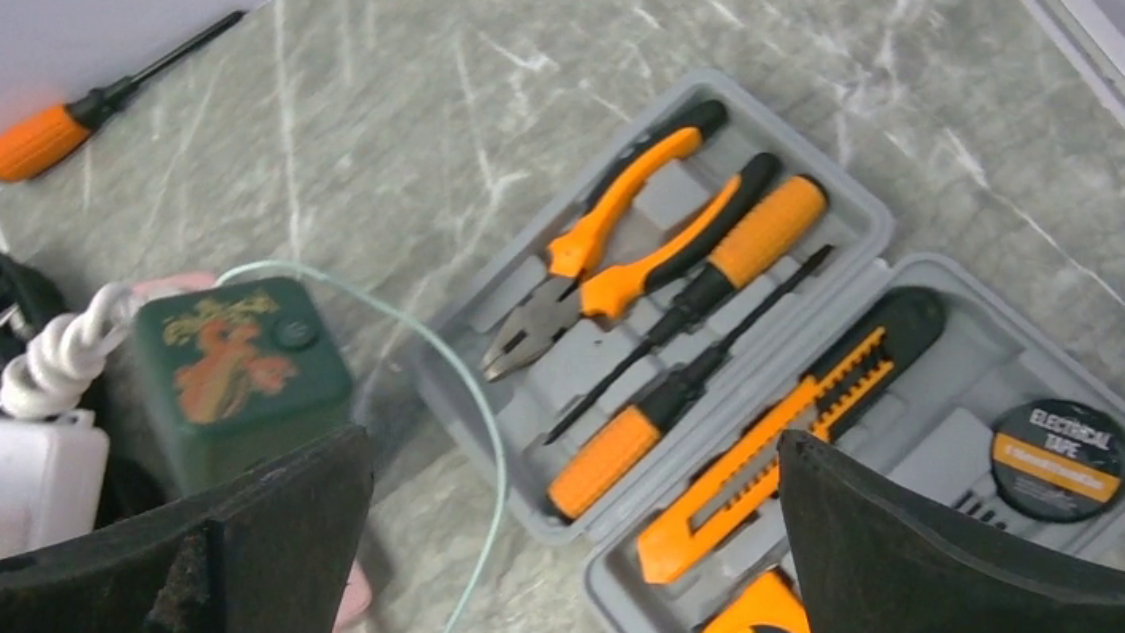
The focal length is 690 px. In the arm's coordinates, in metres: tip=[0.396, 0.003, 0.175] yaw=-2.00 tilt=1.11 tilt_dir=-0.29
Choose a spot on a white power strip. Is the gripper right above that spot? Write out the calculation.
White power strip: at (7, 492)
Where the gripper would land: (681, 473)
Offset right in the picture ≈ -0.292 m
Offset up in the picture ≈ -0.007 m
Picture right, in the arm's axes = (cos(yaw), sin(yaw)) = (cos(-2.00), sin(-2.00)) = (-0.416, -0.909)
Picture up, in the arm's axes = (-sin(yaw), cos(yaw)) = (0.909, -0.416)
Move = offset right * picture right + offset up * picture up = -0.292 * (-0.416, -0.909) + (-0.007) * (0.909, -0.416) = (0.115, 0.268) m
New position = tip + move = (0.396, 0.003) + (0.115, 0.268) = (0.511, 0.271) m
Length of the move = sqrt(0.115^2 + 0.268^2) = 0.292 m
Lined up (within 0.02 m)? 0.292 >= 0.02, so no
